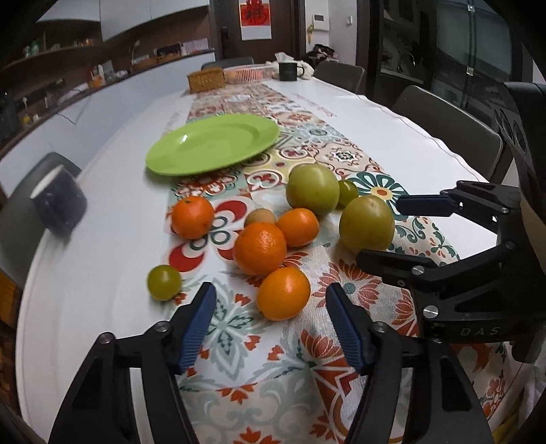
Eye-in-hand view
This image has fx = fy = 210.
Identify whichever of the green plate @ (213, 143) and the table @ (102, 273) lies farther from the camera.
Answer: The green plate.
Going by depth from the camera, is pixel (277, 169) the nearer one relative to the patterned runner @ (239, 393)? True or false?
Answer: False.
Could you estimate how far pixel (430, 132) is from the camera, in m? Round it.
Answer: 0.39 m.
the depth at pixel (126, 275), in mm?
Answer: 165 mm.
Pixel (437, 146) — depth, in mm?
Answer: 338 mm.
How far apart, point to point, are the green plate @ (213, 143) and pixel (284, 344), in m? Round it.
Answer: 0.31 m.
